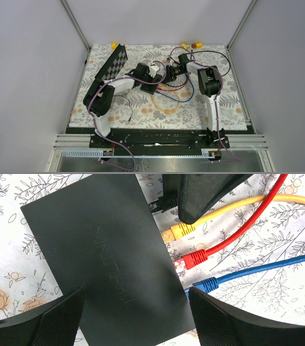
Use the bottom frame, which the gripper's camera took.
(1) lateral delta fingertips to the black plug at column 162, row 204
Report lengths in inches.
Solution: Roughly 0.9 inches to the right.
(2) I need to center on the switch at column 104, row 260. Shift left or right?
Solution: Easy: left.
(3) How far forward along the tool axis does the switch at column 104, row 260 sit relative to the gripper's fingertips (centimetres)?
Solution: 1.8 centimetres forward.
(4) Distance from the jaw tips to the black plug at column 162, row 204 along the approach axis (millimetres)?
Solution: 63 millimetres more.
